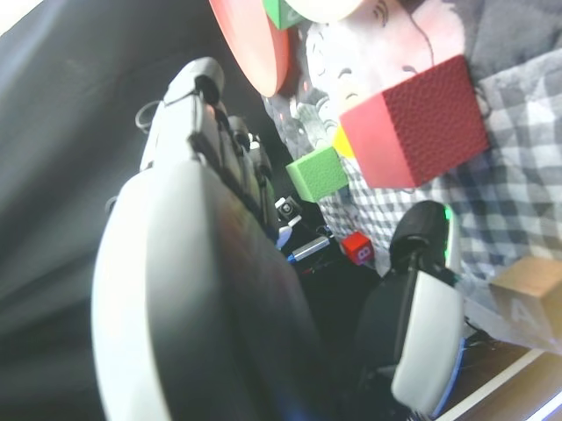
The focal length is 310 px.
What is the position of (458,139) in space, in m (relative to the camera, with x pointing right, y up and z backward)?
(0.089, 0.051, -0.154)

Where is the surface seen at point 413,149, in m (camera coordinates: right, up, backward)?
(0.063, 0.045, -0.152)

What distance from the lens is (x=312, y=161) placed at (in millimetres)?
312

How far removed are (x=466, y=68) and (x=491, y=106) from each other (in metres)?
0.02

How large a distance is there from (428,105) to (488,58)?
3.3 centimetres

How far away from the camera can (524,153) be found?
143 mm

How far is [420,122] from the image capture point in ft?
0.49

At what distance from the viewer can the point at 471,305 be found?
22.7cm

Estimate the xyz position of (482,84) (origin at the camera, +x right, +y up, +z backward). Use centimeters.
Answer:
(9.7, 7.7, -14.6)

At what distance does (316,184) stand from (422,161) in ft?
0.56

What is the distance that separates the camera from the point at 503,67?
0.442ft

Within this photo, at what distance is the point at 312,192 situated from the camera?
1.049ft

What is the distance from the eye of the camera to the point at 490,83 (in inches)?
5.62

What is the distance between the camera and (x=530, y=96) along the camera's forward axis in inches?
5.13

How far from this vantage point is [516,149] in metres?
0.15
